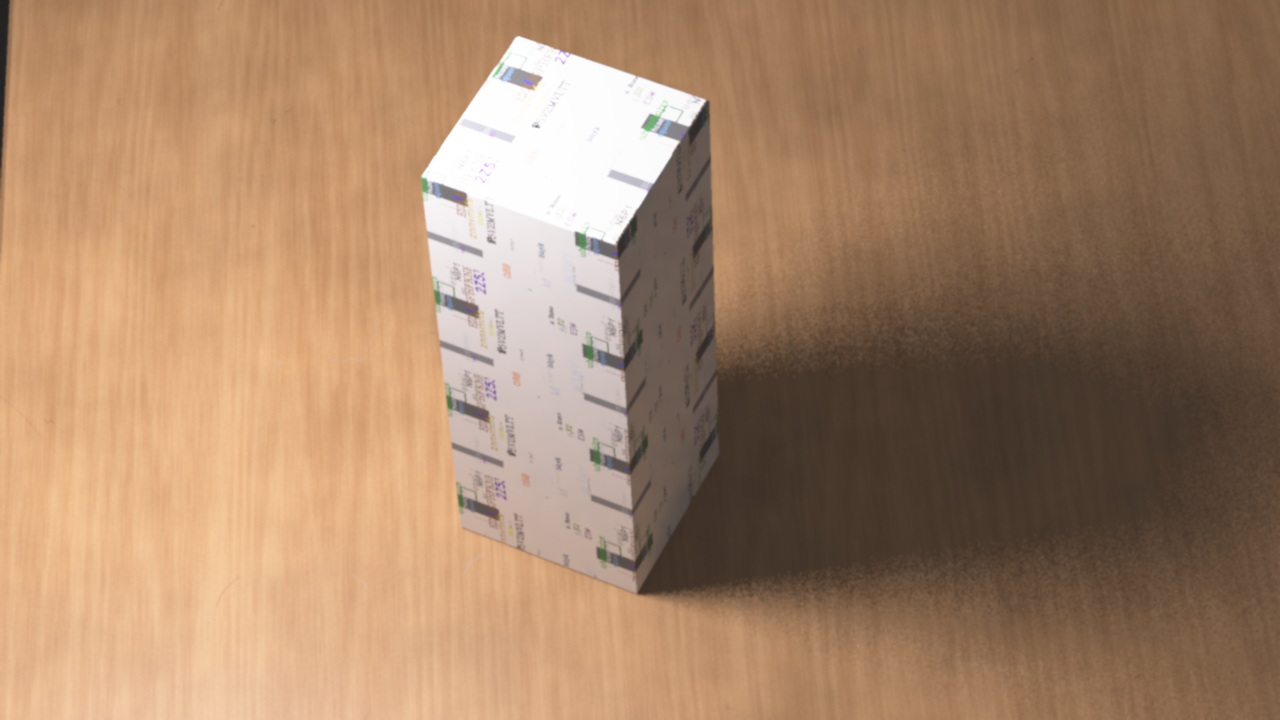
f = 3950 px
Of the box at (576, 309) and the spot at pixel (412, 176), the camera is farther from the spot at pixel (412, 176).
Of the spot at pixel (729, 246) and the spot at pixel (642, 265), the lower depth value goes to the spot at pixel (642, 265).
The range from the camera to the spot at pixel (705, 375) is 138 centimetres.
